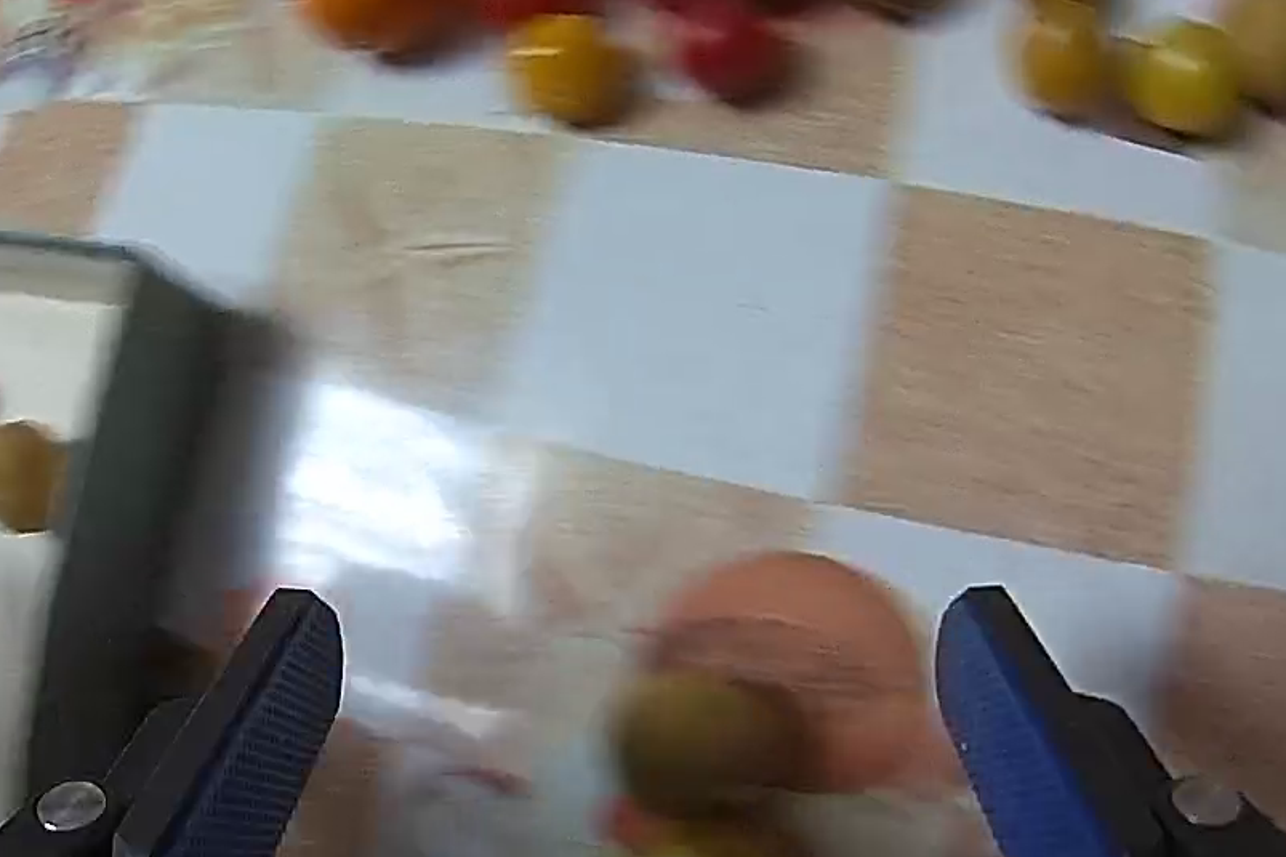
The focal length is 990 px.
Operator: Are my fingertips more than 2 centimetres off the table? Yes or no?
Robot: Yes
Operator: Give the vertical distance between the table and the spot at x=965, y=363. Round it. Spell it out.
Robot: Zero centimetres
